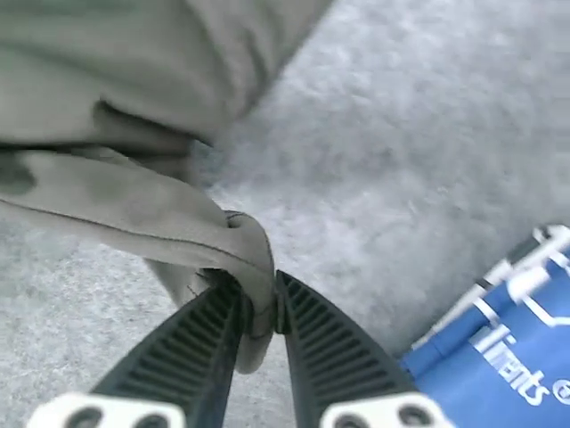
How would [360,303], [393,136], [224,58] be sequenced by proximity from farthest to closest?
1. [360,303]
2. [393,136]
3. [224,58]

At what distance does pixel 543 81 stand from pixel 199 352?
0.690 ft

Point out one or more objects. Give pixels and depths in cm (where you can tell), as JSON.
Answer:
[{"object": "olive shirt", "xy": [115, 143]}, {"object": "folded blue shirt", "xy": [508, 358], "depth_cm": 21.4}]

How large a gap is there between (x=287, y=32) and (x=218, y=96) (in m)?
0.04

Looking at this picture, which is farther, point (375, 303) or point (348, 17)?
point (375, 303)

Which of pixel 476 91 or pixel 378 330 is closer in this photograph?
pixel 476 91

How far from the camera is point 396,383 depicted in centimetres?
8.4

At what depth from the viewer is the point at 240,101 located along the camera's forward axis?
197 mm

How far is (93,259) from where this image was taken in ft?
0.74

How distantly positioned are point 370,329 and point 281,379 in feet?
0.21

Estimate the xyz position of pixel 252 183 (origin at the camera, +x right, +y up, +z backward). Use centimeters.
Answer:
(-2.2, 1.7, -21.6)

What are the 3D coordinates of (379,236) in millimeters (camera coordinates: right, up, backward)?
(49, -13, -229)

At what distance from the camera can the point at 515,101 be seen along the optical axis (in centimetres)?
20.7

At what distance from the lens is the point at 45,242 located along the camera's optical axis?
222 mm

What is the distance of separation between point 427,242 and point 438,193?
2.9 cm

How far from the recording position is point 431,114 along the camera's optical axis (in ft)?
0.68

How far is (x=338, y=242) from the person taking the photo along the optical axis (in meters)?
0.23

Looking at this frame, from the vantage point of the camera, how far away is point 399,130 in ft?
0.69
